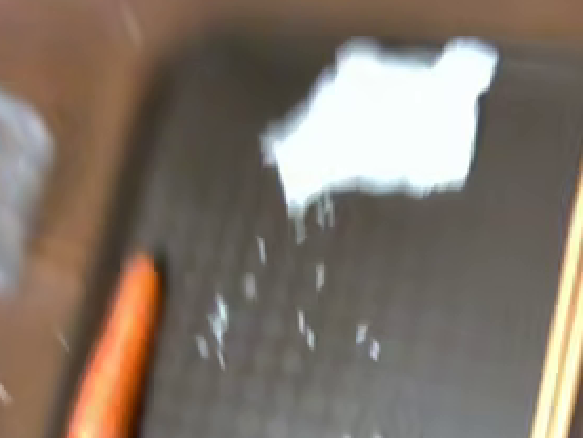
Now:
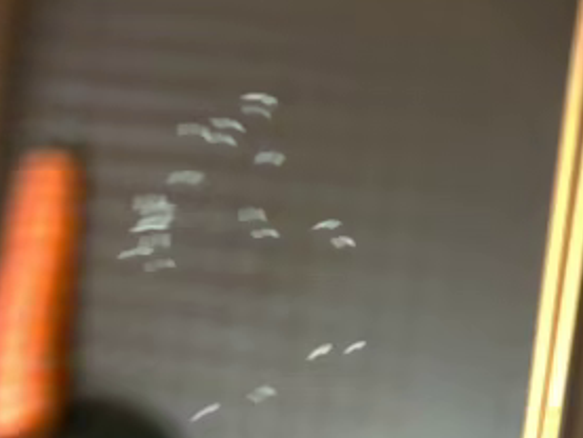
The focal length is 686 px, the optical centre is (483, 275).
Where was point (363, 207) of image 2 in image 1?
[393, 322]
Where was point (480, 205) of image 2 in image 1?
[491, 326]
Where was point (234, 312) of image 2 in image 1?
[276, 405]
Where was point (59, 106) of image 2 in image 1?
[156, 224]
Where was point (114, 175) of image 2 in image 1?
[189, 283]
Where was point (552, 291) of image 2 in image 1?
[548, 405]
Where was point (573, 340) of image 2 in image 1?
out of view
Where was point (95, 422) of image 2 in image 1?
out of view
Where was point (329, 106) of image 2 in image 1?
[371, 236]
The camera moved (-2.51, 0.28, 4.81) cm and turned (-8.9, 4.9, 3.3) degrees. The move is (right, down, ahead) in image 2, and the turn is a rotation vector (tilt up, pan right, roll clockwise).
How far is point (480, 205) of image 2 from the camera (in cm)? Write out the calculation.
Match in image 1: (491, 326)
Lens distortion: small
Corrected for the turn = (491, 326) rotated by (8.9, -4.9, -3.3) degrees = (432, 220)
Shift in x = 432 - 480 = -48 px
Pixels from centre = 432 - 483 = -51 px
Depth = (focal length * move right - pixels from centre * move ahead) / shift = (686 * (-2.51) - (-51) * 4.81) / (-48) = (-1721.86 - (-245.31)) / (-48) = -1476.55 / (-48) = 30.8 cm
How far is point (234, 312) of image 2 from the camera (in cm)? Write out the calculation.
Match in image 1: (276, 405)
Lens distortion: small
Corrected for the turn = (276, 405) rotated by (8.9, -4.9, -3.3) degrees = (220, 313)
Shift in x = 220 - 234 = -14 px
Pixels from centre = 220 - 483 = -263 px
Depth = (focal length * move right - pixels from centre * move ahead) / shift = (686 * (-2.51) - (-263) * 4.81) / (-14) = (-1721.86 - (-1265.03)) / (-14) = -456.83 / (-14) = 32.6 cm
